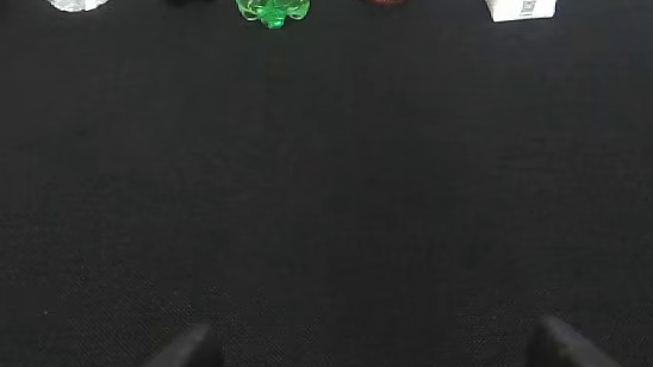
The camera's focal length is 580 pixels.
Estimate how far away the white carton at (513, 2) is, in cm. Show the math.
True size ≈ 5.4 cm
Edge pixels: (485, 2), (557, 2)
Apparent size = 557 - 485 = 72 px
Distance = focal length · true size / apparent size = 580 · 5.4 / 72 = 43.5 cm
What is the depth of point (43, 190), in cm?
35.5
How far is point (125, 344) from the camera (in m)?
0.29
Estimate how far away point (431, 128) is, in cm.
38.3
